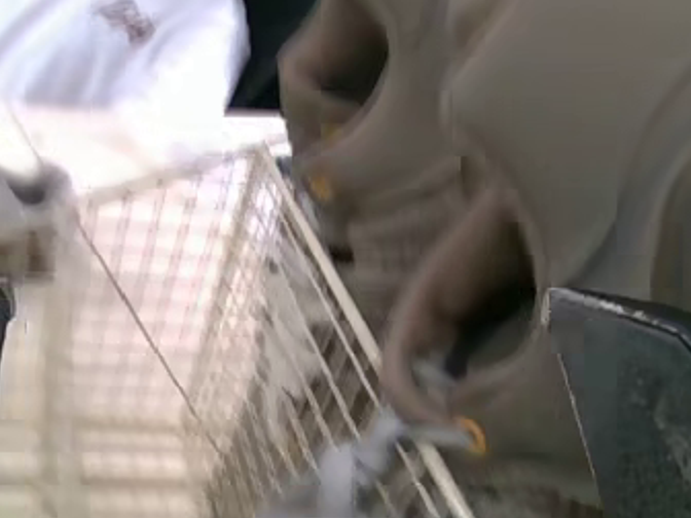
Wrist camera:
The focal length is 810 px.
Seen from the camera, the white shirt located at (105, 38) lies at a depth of 91 cm.
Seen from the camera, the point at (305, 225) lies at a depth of 28 cm.
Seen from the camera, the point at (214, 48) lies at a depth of 91 cm.
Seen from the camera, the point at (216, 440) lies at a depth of 38 cm.
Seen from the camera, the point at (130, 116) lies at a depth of 87 cm.
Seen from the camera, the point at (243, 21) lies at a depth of 94 cm.
